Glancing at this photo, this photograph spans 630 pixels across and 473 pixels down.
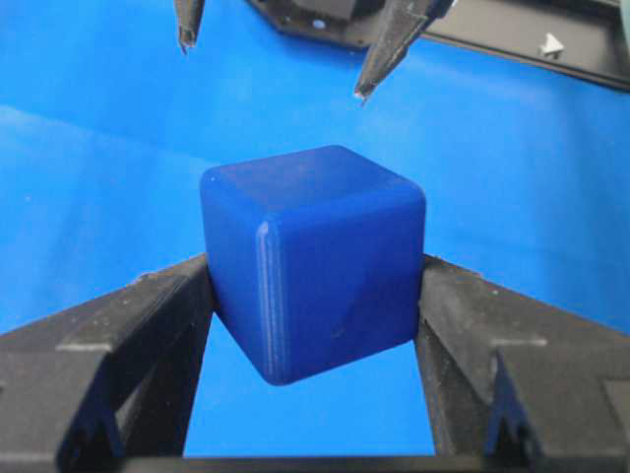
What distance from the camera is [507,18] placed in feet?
2.434

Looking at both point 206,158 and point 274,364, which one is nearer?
point 274,364

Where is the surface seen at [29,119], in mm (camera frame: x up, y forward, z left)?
(101, 511, 224)

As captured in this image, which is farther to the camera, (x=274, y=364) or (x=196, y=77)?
(x=196, y=77)

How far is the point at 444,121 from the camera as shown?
0.614 m

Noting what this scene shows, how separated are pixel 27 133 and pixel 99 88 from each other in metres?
0.077

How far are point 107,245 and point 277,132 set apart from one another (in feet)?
0.600

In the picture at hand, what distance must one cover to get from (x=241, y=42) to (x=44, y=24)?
17.8 cm

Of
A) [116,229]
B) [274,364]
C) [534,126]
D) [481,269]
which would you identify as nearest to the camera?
[274,364]

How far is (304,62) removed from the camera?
0.621 m

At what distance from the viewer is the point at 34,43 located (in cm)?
55.9

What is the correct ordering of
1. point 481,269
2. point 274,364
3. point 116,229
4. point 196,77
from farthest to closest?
1. point 196,77
2. point 481,269
3. point 116,229
4. point 274,364

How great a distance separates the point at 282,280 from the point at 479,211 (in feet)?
1.528

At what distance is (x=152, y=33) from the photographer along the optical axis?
1.963 feet

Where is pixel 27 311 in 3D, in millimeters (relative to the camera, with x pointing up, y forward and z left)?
(-44, 422, 187)

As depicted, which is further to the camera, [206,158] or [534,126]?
[534,126]

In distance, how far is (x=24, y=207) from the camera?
1.526ft

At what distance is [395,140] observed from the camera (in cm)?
58.7

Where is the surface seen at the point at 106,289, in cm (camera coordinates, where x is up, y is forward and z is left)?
(-3.0, 44.3, 14.1)

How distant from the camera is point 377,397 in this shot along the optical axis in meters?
0.441

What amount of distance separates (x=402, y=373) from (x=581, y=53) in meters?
0.484

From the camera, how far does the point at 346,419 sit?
0.427 meters

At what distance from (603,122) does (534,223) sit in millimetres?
184
